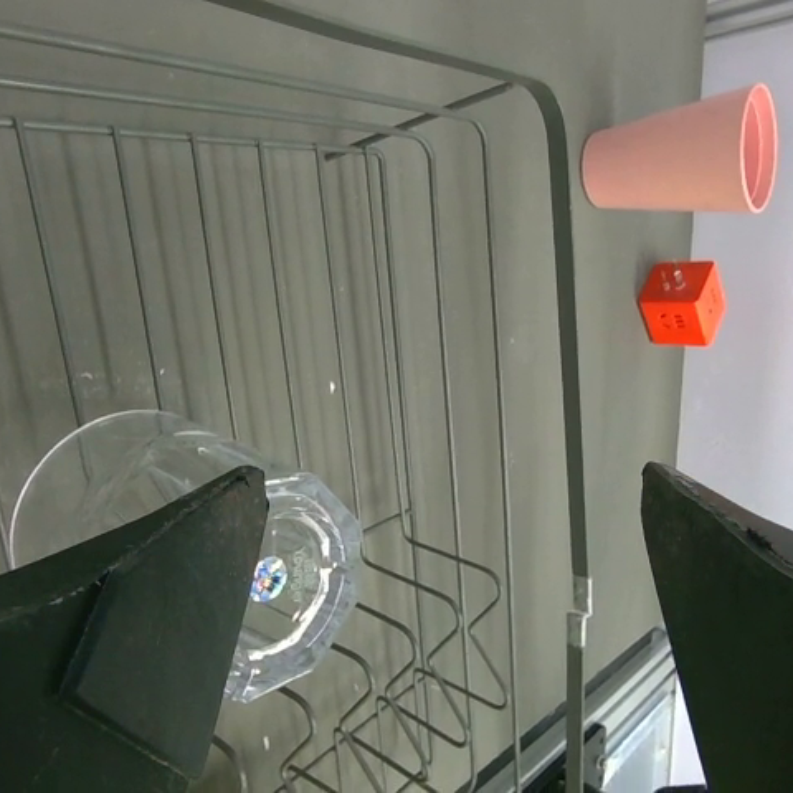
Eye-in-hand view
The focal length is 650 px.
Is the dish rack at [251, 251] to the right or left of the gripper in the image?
left
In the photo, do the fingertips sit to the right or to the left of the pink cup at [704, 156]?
left
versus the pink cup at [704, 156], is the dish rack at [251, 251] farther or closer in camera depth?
closer
